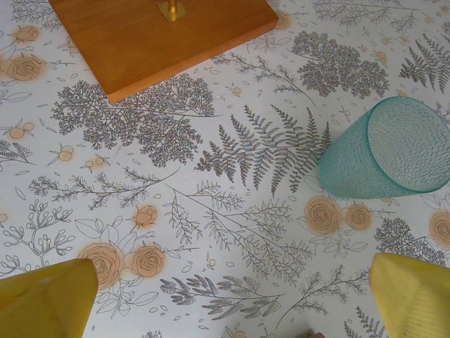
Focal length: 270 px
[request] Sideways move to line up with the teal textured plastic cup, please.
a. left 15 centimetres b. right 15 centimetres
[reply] b
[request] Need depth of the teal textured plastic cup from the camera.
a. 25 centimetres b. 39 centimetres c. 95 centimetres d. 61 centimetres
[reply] a
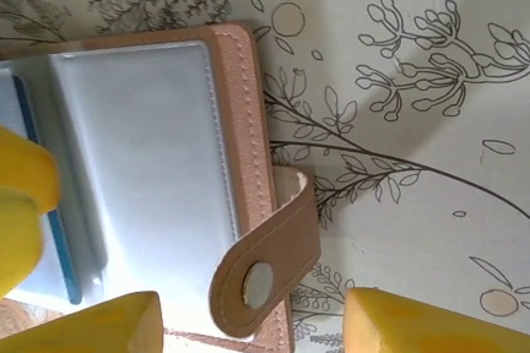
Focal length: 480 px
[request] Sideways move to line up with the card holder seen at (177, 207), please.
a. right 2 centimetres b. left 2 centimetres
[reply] b
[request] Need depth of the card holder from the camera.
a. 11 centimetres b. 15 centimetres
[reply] b
